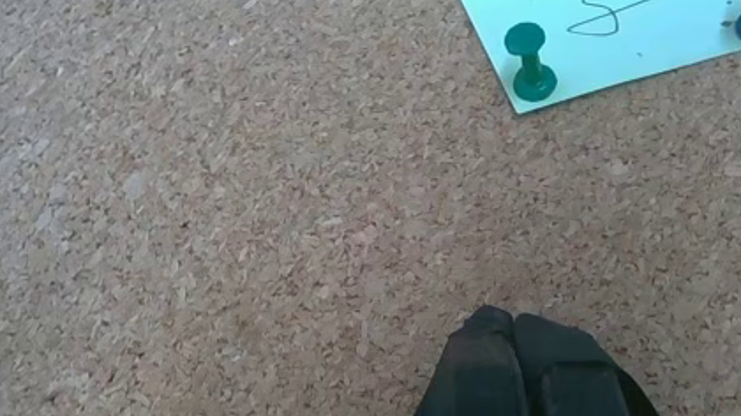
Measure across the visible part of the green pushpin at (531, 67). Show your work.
True size ≈ 1.4 cm
Opposite edges: (523, 24), (538, 100)
Size in the image = √((538 - 523)² + (100 - 24)²) = 77 px
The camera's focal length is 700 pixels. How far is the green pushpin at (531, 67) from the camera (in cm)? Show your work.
Depth = focal length × true size / size in the image = 700 × 1.4 / 77 = 12.7 cm
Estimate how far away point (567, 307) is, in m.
0.108
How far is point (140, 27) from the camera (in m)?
0.148
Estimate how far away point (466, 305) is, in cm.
11.0
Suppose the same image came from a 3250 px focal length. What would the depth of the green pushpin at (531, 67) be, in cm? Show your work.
Depth = focal length × true size / size in the image = 3250 × 1.4 / 77 = 59.1 cm
